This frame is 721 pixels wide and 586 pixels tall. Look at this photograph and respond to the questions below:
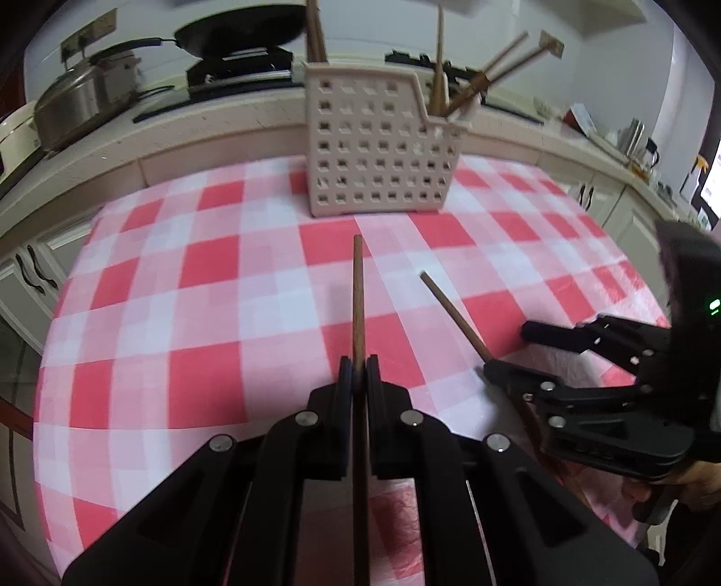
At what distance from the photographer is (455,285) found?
8.81 inches

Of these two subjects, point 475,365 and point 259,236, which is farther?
point 259,236

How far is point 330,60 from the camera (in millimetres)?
618

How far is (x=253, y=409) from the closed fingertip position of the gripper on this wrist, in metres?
0.07

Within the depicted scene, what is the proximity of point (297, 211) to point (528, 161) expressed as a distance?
1.644ft

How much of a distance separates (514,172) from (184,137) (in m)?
0.53

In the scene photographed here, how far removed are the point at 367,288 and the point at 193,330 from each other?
0.14 m

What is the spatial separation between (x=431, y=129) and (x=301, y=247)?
0.15 meters

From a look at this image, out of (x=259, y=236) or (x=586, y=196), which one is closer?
(x=259, y=236)

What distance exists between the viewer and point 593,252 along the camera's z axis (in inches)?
11.61

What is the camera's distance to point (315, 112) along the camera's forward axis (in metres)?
0.18

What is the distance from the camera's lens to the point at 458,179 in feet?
1.16

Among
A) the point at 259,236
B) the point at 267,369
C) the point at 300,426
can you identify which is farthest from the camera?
the point at 259,236

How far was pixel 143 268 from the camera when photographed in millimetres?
206

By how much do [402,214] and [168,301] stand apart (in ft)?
0.78

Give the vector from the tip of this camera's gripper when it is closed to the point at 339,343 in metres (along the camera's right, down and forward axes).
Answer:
(-0.013, -0.004, 0.052)

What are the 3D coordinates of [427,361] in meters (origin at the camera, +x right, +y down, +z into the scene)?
(0.046, 0.043, 0.179)

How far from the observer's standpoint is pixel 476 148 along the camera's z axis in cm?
40.9

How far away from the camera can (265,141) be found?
0.32 meters

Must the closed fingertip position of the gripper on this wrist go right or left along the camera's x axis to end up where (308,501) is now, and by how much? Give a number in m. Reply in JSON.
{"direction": "left", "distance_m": 0.027}

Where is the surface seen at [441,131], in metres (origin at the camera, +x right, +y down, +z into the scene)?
(0.073, -0.147, 0.208)

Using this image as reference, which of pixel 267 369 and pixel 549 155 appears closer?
pixel 267 369

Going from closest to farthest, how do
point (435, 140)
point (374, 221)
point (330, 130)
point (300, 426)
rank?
point (300, 426), point (330, 130), point (435, 140), point (374, 221)

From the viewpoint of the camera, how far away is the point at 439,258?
9.54 inches

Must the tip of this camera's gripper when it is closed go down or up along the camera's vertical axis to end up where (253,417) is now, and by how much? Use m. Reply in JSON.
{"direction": "down", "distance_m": 0.036}

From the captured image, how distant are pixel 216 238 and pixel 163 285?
6.9 centimetres

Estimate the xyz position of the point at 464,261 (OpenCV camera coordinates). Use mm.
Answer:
(98, -33, 244)
